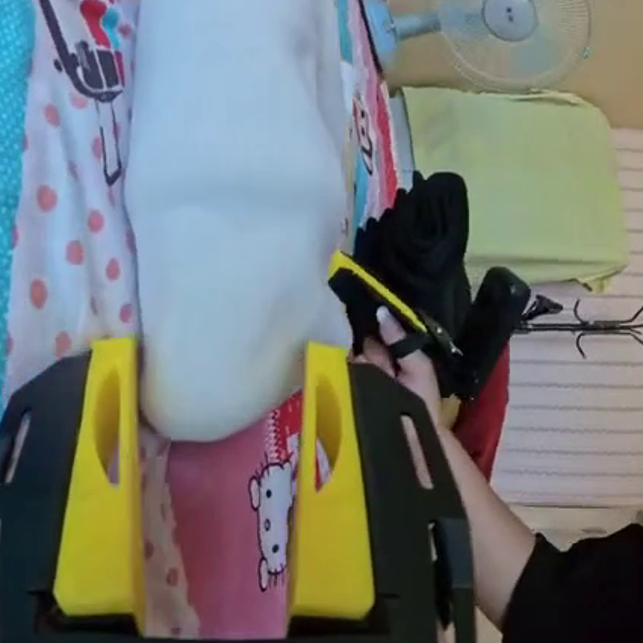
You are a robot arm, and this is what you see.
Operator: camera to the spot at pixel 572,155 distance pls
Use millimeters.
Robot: Around 2111 millimeters
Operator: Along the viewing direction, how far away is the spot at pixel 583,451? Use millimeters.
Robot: Around 2486 millimeters
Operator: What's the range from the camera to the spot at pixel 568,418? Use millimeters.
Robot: Around 2486 millimeters
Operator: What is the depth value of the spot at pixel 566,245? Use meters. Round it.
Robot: Around 2.14 meters
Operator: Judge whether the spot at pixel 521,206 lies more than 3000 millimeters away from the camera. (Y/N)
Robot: N
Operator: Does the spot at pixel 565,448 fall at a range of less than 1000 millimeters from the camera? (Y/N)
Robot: N
